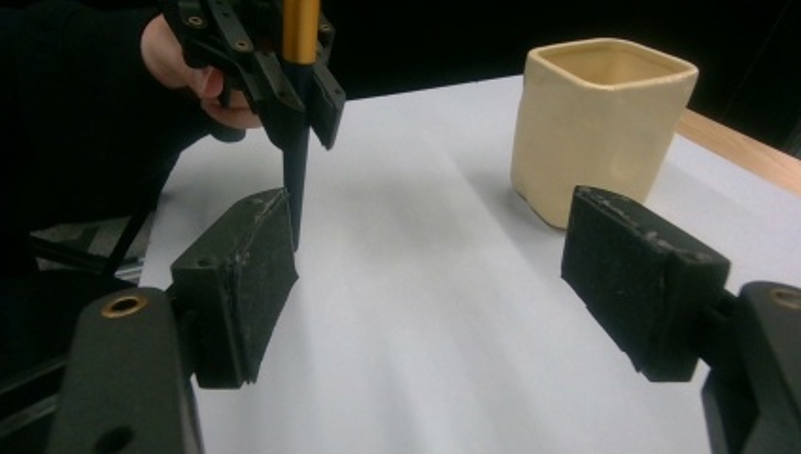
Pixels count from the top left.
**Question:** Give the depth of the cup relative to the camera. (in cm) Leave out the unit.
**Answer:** 22.8

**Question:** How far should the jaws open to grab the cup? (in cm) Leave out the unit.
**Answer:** 9.8

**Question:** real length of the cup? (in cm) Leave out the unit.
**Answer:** 14.0

